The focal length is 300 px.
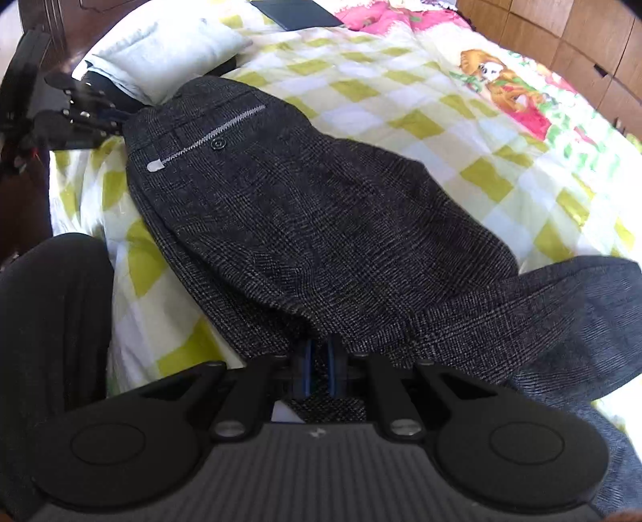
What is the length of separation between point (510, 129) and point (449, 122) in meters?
0.168

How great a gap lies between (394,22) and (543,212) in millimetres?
660

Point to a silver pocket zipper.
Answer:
(212,134)

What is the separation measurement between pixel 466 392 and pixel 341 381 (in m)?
0.038

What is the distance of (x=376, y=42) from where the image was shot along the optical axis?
0.499 metres

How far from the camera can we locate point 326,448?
0.050 metres

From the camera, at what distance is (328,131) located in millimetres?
292

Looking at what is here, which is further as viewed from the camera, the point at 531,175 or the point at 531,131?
the point at 531,131

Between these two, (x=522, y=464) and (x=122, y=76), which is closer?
(x=522, y=464)

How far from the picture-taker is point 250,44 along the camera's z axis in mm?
411

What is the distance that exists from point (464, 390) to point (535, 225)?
0.265 metres

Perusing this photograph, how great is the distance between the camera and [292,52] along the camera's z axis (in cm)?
42.2

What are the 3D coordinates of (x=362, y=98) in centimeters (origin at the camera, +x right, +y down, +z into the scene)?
(5.9, -21.8, 33.6)

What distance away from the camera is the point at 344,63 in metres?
0.401

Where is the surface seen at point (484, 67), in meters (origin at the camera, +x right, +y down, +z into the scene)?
(0.402, -0.482, 0.510)

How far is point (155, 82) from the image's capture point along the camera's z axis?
0.987ft

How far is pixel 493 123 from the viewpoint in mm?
370

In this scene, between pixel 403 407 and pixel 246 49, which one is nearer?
pixel 403 407
